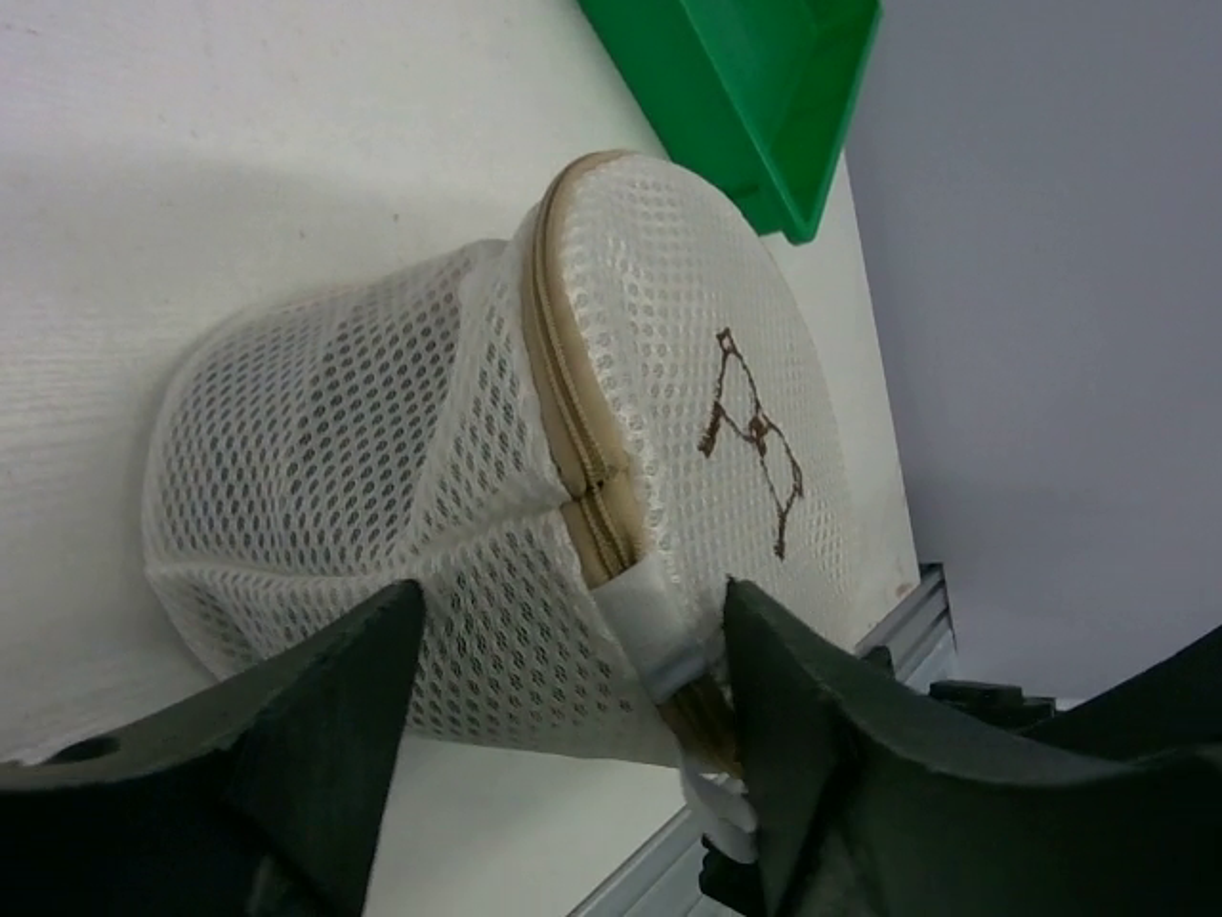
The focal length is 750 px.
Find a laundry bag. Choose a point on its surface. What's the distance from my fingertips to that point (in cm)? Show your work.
Where the fingertips would meet: at (581, 587), depth ≈ 14.8 cm
Laundry bag: at (566, 425), depth ≈ 12.3 cm
Ahead = object depth − fingertip depth = 12.3 − 14.8 = -2.5 cm
Right of the fingertips ≈ -0.1 cm
Down from the fingertips ≈ -3.1 cm
Total distance = √(ahead² + right² + down²) = √((-2.5)² + (-0.1)² + (-3.1)²) = 4.0 cm
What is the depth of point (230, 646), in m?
0.195
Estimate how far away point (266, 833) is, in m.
0.078
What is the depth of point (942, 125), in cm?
71.9
